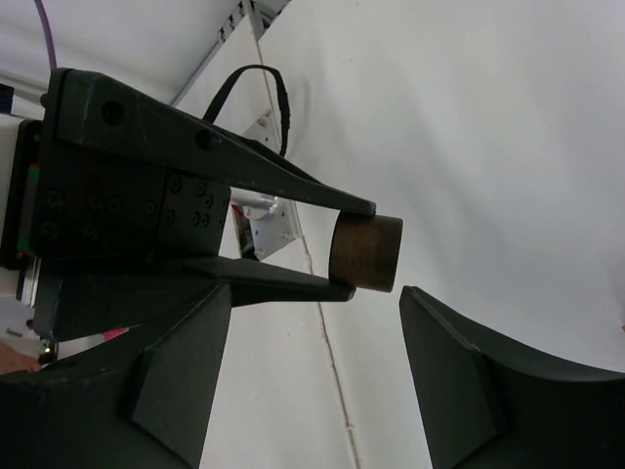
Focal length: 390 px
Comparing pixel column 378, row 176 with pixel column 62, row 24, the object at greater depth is pixel column 62, row 24.
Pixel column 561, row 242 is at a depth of 29.0 cm.
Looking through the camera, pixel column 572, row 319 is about 28.1 cm away.
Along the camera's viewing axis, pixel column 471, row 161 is 34.5 cm out.
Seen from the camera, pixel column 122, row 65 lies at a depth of 72.1 cm.
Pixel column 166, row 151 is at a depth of 13.2 cm.
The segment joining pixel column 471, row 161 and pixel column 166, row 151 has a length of 28.7 cm.
